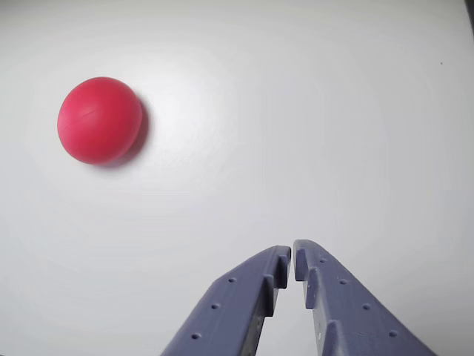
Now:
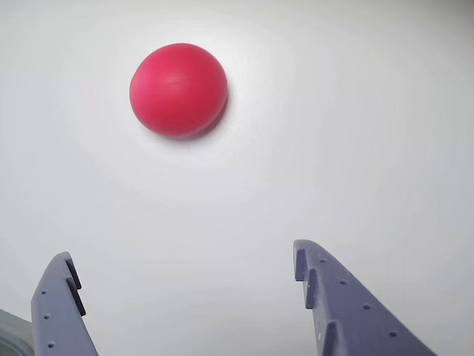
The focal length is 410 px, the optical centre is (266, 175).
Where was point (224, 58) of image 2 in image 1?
[140, 85]
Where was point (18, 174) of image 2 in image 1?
out of view
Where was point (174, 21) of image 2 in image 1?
[94, 60]
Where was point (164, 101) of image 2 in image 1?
[83, 131]
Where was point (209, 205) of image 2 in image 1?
[146, 223]
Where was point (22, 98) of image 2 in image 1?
out of view
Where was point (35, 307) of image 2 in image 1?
on the gripper
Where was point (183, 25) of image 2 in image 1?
[102, 63]
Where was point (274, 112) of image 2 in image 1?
[191, 126]
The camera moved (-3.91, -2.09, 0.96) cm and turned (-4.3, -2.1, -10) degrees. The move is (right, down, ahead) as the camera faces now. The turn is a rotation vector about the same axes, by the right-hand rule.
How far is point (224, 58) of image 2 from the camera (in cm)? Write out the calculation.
Match in image 1: (140, 85)
Lens distortion: too large to triangulate
Depth by eye ≈ 27.1 cm
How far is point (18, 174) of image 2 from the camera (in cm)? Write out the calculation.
Match in image 1: out of view, so can't triangulate
Depth by eye ≈ 26.8 cm
